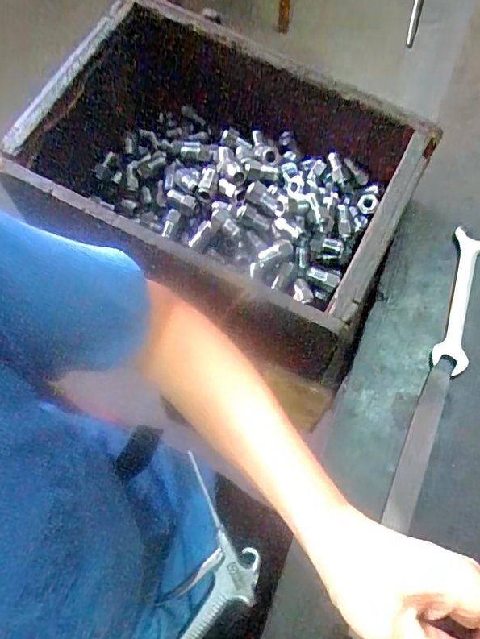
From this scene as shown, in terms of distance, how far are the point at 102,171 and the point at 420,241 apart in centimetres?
36.2

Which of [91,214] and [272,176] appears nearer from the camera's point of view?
[91,214]

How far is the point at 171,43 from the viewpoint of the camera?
0.599 m

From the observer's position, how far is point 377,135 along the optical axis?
21.05 inches

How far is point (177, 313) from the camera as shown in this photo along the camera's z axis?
1.124ft

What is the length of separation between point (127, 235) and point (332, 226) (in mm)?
201

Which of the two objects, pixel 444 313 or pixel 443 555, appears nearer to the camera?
pixel 443 555

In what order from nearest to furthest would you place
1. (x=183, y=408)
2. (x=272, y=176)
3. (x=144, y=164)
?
1. (x=183, y=408)
2. (x=272, y=176)
3. (x=144, y=164)

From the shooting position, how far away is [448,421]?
17.55 inches

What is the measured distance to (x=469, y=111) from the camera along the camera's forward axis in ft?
2.207

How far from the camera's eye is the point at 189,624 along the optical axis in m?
0.448

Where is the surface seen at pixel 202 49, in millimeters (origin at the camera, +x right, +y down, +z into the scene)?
(-41, -295, 564)

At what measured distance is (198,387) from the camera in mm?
322

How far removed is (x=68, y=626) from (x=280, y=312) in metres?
0.278

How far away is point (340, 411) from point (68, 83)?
41.2cm

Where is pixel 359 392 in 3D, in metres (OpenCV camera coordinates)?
(0.117, 0.071, 0.458)

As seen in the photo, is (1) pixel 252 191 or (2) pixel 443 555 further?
(1) pixel 252 191

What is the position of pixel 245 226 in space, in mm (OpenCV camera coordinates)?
(6, -90, 478)

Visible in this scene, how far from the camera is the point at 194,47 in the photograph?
1.872 ft

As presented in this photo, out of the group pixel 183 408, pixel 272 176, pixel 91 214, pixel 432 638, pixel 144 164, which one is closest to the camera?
pixel 432 638

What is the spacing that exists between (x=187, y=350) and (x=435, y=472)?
263 mm

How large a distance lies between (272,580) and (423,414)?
0.233 m

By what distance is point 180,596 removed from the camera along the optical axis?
0.460m
